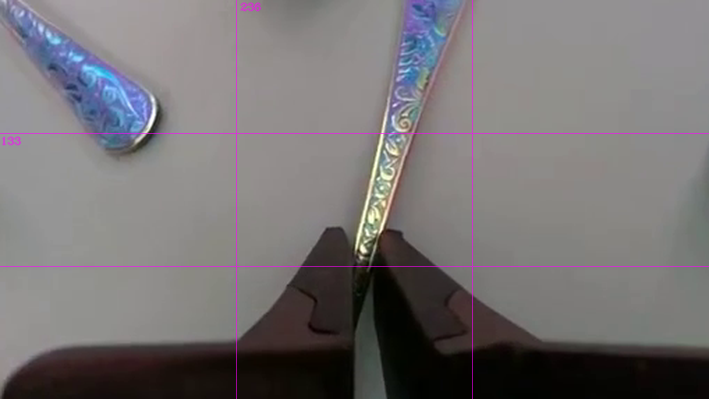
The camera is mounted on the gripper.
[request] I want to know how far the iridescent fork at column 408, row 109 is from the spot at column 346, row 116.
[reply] 1.4 cm
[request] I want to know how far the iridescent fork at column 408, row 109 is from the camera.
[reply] 10.4 cm
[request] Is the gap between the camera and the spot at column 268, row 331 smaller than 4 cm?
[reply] No
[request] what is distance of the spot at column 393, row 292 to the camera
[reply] 8.1 cm
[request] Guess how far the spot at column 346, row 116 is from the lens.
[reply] 10.5 cm
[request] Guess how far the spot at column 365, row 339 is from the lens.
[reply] 9.9 cm
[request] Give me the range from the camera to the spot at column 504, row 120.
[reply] 10.4 cm
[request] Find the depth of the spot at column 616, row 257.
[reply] 10.1 cm
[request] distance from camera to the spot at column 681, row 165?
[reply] 10.3 cm
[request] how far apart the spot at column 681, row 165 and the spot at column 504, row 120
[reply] 3.8 cm
